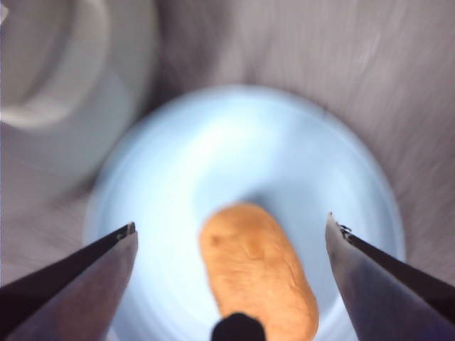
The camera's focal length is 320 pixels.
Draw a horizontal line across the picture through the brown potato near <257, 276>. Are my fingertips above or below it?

In the picture, the fingertips are above the brown potato near <257, 276>.

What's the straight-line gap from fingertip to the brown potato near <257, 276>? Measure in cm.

4.4 cm in a straight line.

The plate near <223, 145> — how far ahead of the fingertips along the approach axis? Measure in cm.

Estimated 10.4 cm.

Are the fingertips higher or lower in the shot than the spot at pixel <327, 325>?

In the shot, the fingertips appear higher than the spot at pixel <327, 325>.

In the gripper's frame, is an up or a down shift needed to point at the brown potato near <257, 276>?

Shift down.

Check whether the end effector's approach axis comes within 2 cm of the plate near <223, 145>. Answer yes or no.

Yes

